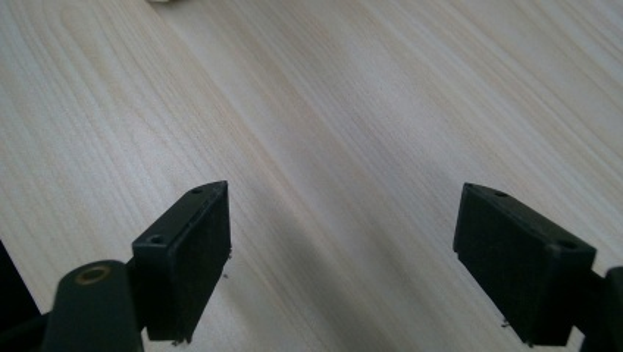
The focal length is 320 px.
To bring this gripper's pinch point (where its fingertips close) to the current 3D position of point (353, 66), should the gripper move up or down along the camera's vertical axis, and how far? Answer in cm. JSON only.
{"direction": "up", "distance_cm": 5.8}

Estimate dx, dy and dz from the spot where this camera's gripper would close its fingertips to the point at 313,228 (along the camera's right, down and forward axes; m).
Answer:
(-0.008, 0.015, 0.021)

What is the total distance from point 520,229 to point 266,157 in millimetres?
97

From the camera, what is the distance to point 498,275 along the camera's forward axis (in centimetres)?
7.8

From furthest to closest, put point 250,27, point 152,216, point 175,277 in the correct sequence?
point 250,27 > point 152,216 > point 175,277

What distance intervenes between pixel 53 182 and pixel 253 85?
0.311 feet

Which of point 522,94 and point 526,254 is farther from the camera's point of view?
point 522,94

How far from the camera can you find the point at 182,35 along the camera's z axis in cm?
15.1

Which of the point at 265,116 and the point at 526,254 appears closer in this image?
the point at 526,254

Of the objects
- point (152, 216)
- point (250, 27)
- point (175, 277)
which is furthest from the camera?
point (250, 27)

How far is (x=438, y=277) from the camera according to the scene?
12.9cm

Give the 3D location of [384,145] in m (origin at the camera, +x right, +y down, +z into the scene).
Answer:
(0.032, -0.013, 0.141)

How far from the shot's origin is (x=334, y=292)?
0.13 meters

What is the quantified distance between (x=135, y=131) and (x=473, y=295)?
0.520 feet

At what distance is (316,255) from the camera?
5.14 inches

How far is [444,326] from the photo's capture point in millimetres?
125

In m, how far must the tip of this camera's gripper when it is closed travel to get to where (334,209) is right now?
0.02

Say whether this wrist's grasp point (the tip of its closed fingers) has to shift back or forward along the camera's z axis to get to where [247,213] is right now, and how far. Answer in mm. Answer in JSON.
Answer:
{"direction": "forward", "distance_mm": 21}

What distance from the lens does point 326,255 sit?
13.1 cm

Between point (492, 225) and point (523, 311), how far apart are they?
0.02m

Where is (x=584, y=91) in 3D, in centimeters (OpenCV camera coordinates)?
(12.8, -4.0, 14.9)

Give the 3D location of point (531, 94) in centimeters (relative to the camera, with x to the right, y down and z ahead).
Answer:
(10.3, -3.8, 14.8)

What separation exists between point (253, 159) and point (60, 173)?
0.270 ft

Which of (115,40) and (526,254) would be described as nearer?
(526,254)

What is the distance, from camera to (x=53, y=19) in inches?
5.94

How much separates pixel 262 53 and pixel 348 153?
0.06 metres

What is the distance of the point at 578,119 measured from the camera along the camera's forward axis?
14.6cm
